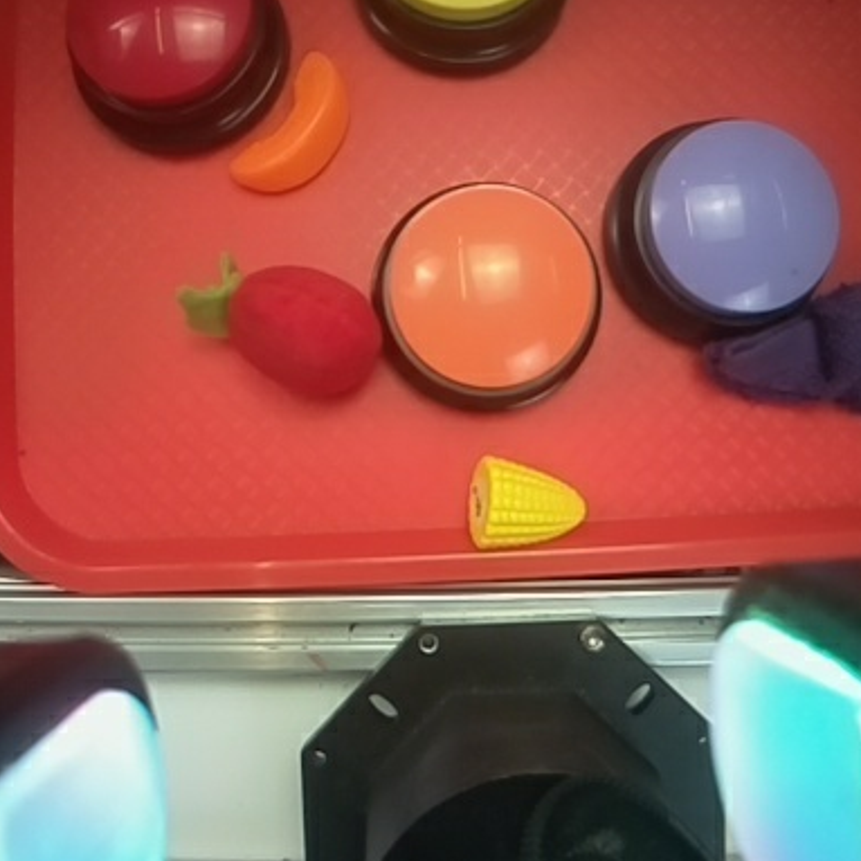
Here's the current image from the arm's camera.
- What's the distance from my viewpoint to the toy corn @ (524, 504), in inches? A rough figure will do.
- 10 inches
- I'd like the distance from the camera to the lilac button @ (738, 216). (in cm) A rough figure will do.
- 25 centimetres
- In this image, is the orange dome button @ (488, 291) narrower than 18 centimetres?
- yes
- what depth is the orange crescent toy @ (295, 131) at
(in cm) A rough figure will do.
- 27 centimetres
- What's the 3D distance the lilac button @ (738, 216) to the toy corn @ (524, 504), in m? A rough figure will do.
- 0.13 metres
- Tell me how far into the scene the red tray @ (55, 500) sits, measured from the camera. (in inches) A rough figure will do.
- 11 inches
